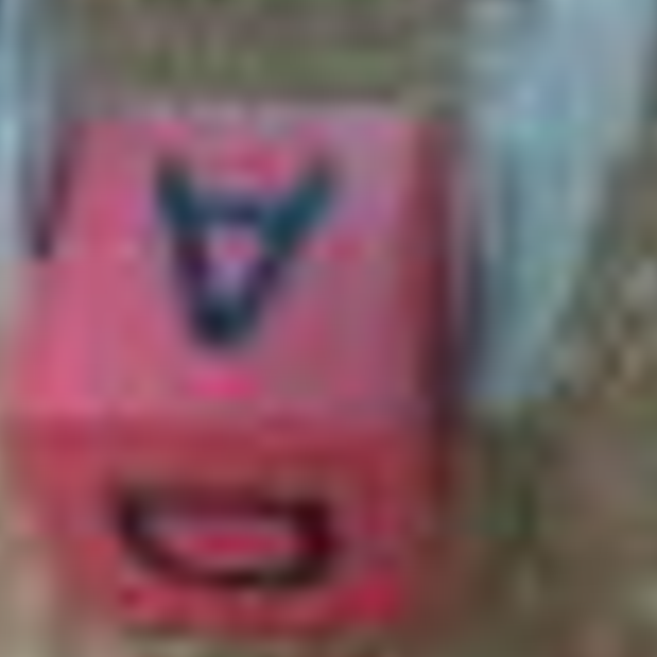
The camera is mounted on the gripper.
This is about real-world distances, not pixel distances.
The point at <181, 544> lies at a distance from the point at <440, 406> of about 3.0 centimeters.
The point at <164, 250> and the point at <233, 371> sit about 1.3 centimeters from each other.
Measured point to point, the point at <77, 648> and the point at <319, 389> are 4.2 centimeters apart.
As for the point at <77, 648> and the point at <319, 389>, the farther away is the point at <77, 648>.
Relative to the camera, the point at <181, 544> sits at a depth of 16.1 centimeters.
